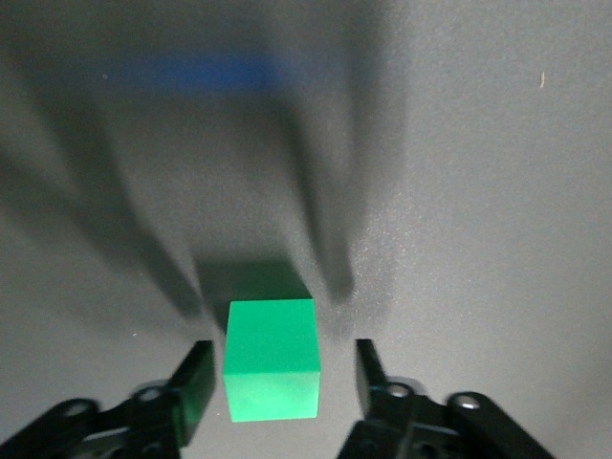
Can you tell me whether the spot at pixel 420,131 or the spot at pixel 246,23 is closer to the camera?
spot at pixel 246,23
Give me the range from the camera to the spot at pixel 526,357. Answer in centimeters. Number only.
19.9
Measure how far the spot at pixel 308,233 and the spot at pixel 209,37 are from each other. Answer in centimeters. Number only.
7.0
